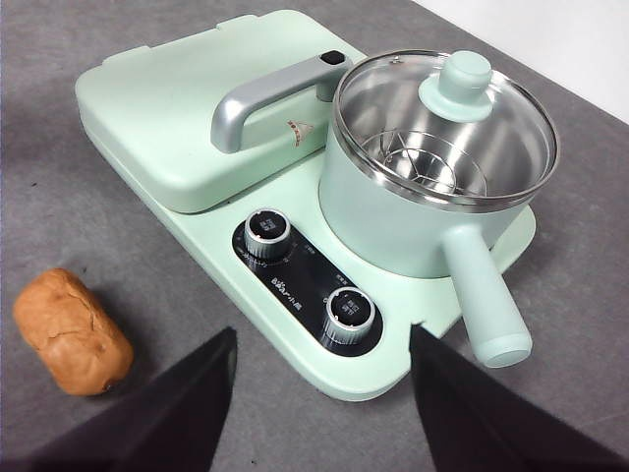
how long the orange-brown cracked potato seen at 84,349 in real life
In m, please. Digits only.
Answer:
0.090
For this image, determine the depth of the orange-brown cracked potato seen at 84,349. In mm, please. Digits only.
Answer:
282
